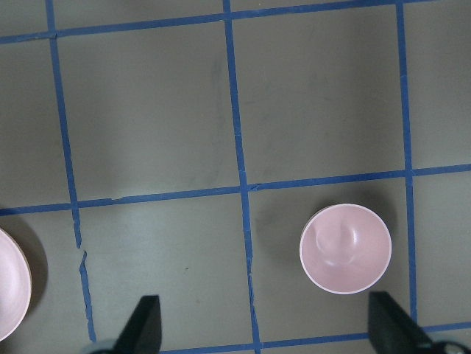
<question>How far should the hand move laterally to line up with the small deep pink bowl at (x=345, y=248)? A rough figure will do.</question>
<answer>Right by 14 centimeters.</answer>
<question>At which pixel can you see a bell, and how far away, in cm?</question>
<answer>Bell not visible.</answer>
